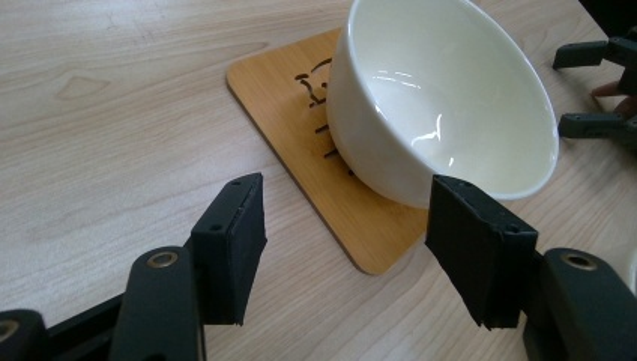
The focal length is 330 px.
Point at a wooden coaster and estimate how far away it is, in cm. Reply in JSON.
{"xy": [277, 80], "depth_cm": 18.9}
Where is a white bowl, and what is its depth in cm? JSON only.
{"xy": [440, 110], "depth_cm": 20.6}
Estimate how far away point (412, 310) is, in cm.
17.2
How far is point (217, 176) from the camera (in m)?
0.158
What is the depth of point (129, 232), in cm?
13.5
